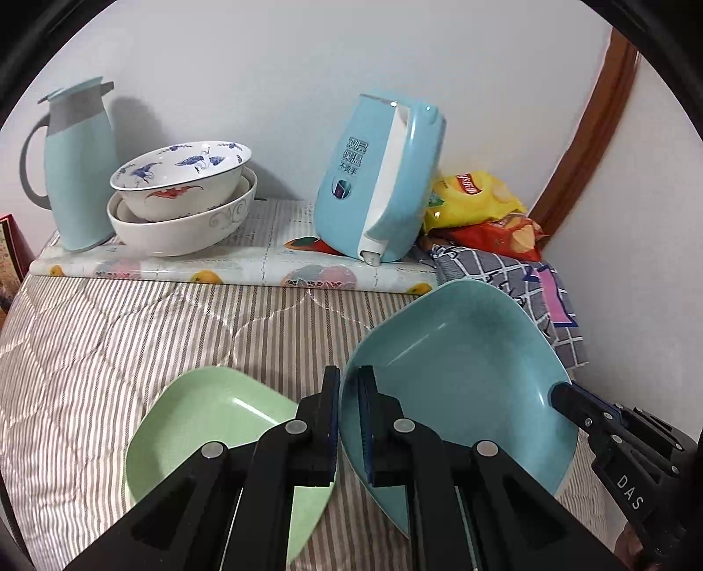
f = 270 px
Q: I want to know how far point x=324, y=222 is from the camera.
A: 32.5 centimetres
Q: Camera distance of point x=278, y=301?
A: 28.2 centimetres
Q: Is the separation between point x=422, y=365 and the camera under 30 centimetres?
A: yes
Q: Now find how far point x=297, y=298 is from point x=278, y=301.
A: 2.1 centimetres
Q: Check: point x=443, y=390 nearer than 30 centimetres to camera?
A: yes
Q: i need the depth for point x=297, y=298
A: 29.0 centimetres
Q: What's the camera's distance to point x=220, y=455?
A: 6.2 centimetres
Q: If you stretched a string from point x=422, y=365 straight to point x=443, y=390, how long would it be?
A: 1.9 centimetres
